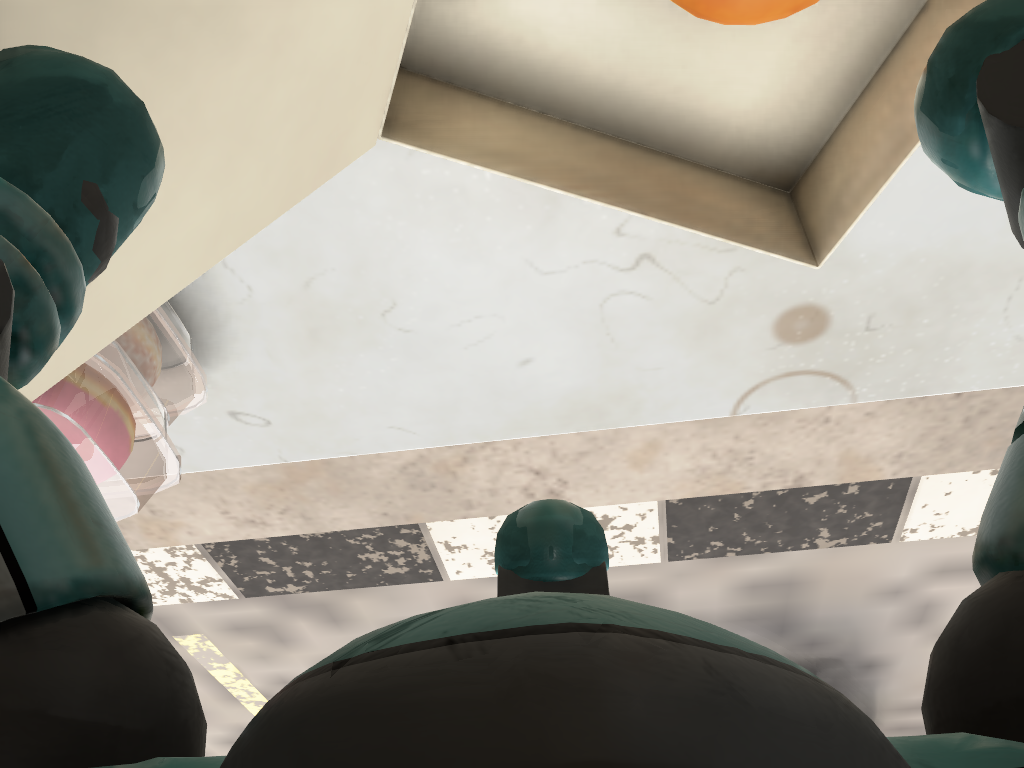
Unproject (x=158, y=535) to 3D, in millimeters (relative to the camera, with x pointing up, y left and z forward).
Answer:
(-388, 906, 2158)

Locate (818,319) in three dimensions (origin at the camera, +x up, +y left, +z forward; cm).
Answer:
(3.8, -18.1, 49.7)

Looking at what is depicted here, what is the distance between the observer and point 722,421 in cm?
182.9

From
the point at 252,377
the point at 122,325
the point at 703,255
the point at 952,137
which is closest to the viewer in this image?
the point at 952,137

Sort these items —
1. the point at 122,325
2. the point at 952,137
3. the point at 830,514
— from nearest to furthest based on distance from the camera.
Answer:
the point at 952,137
the point at 122,325
the point at 830,514

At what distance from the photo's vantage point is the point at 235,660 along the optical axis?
8.953 ft

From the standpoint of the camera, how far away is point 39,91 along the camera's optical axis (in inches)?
3.50

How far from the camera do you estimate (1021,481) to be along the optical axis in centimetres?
6.4

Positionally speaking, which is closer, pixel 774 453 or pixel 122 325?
pixel 122 325

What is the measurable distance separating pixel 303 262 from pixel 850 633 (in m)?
2.58

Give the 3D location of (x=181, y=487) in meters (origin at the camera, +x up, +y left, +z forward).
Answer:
(-0.246, 0.786, 2.001)

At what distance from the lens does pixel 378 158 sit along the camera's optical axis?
414 mm

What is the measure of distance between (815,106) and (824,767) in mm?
409

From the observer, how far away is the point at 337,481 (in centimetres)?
198.7

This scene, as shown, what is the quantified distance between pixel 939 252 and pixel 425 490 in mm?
1650

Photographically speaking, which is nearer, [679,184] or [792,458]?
[679,184]

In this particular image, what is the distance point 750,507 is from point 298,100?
6.487ft

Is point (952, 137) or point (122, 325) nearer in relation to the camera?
point (952, 137)

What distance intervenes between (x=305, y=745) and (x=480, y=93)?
0.38m

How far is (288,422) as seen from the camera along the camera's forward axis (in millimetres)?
566

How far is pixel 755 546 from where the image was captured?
7.276 ft

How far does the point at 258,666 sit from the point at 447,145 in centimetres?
274.5

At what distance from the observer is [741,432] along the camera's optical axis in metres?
1.86
